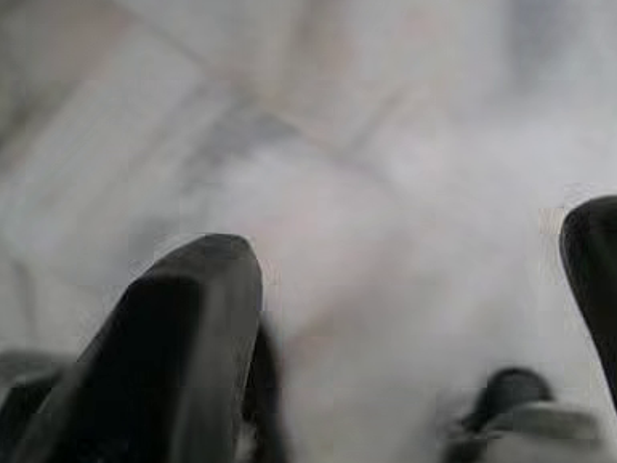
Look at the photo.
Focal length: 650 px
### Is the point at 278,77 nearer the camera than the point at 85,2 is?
yes

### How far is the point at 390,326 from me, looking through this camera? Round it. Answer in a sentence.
I'd estimate 62 centimeters.

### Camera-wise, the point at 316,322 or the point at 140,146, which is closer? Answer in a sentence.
The closer one is the point at 316,322.

